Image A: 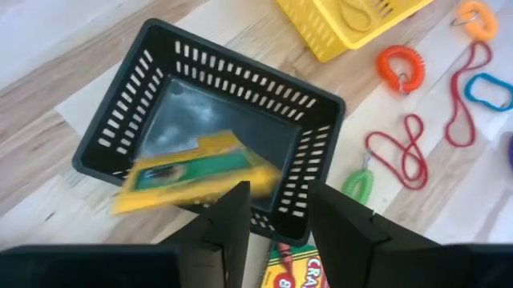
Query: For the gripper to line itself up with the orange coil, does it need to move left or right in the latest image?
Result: right
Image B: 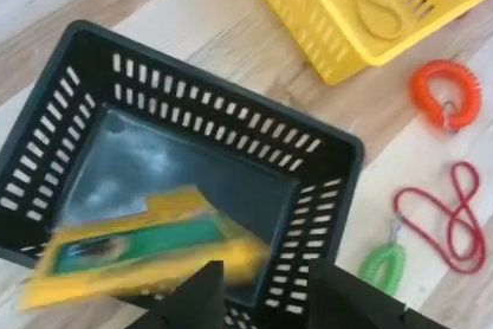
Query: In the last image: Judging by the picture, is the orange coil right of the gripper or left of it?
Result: right
